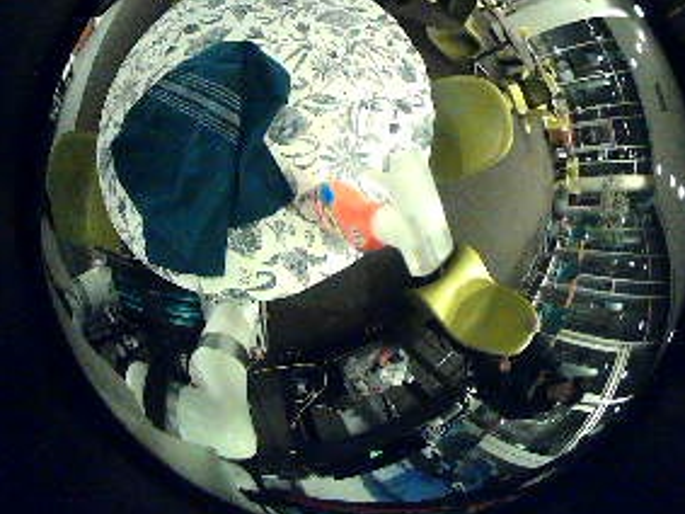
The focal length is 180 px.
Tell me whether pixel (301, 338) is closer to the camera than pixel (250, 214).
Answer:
no
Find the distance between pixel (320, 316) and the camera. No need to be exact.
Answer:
1.4 m
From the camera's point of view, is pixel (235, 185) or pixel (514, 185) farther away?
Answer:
pixel (514, 185)
